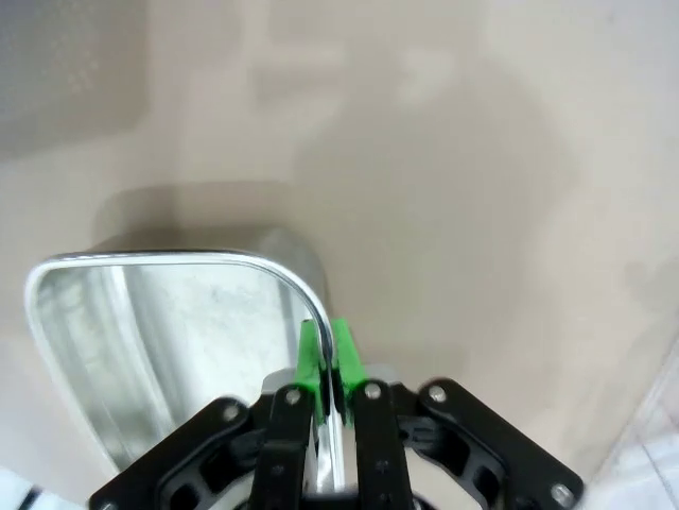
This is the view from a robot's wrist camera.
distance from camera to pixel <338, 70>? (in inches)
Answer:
5.1 in.
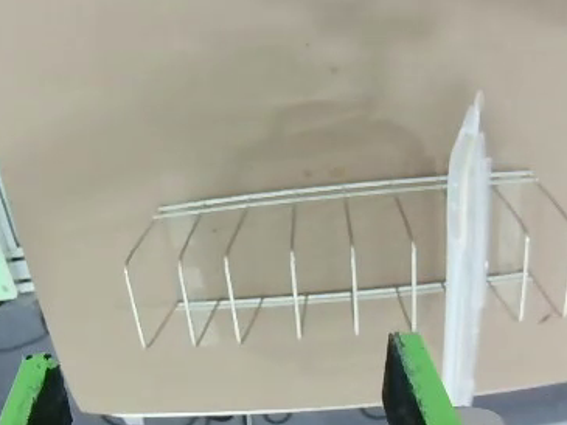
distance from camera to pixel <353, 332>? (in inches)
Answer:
18.6 in.
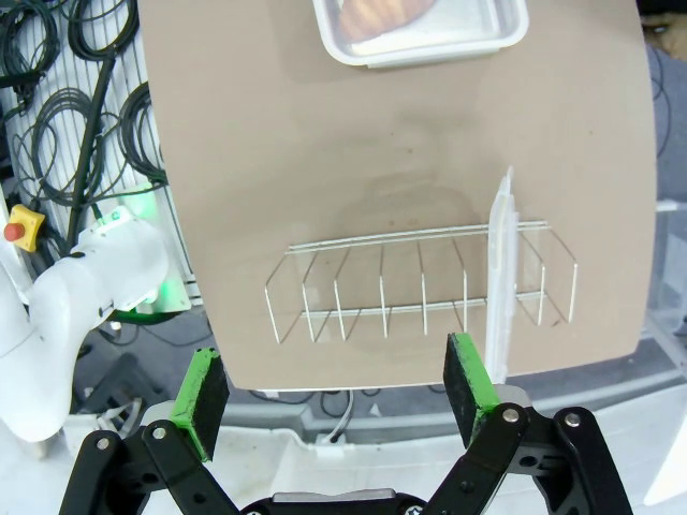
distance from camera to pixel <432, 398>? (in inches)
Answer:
68.7 in.
